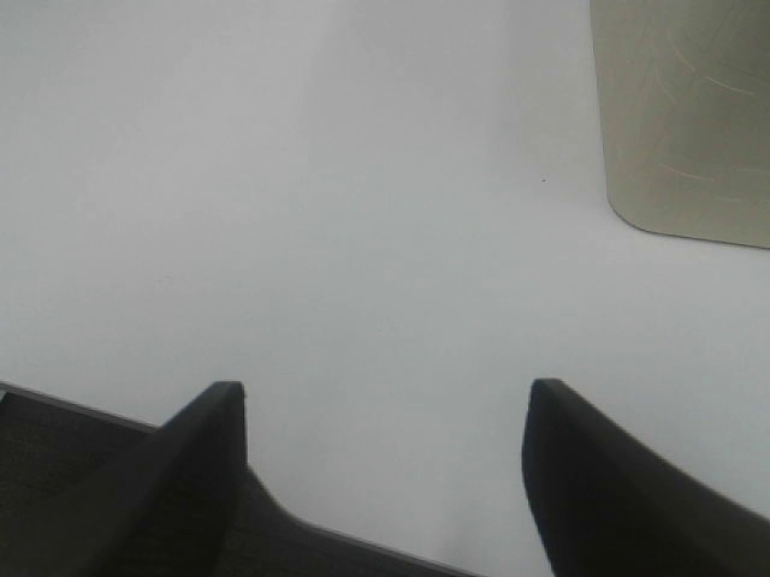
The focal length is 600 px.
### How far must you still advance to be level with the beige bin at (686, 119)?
25.0 centimetres

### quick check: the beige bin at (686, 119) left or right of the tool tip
right

